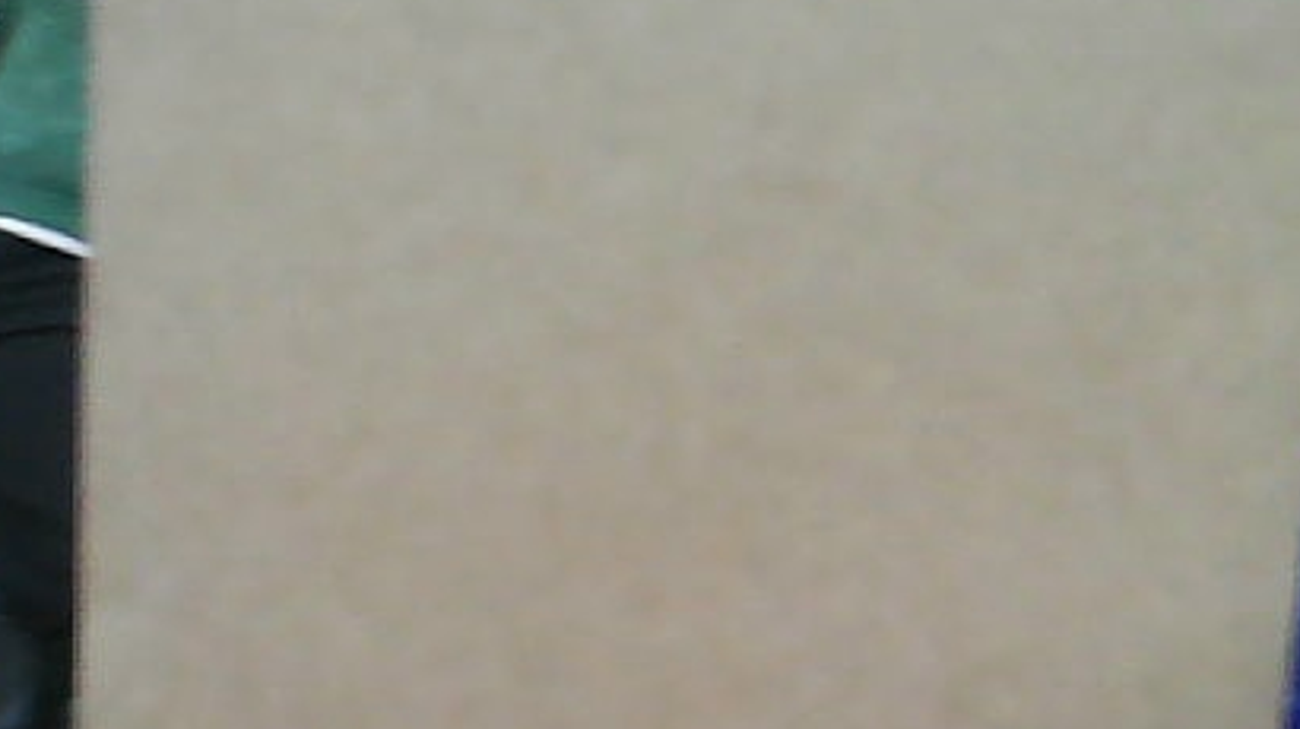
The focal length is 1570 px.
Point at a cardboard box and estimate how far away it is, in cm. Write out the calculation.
Pixel: (711, 562)
Opposite edges: (83, 543), (1297, 576)
Apparent size = sqrt((1297 - 83)^2 + (576 - 543)^2) = 1214 px
Physical size ≈ 5.4 cm
Distance = focal length * physical size / apparent size = 1570 * 5.4 / 1214 = 7.0 cm
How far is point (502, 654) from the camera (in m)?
0.070
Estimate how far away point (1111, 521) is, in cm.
7.0
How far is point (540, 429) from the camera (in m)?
0.069
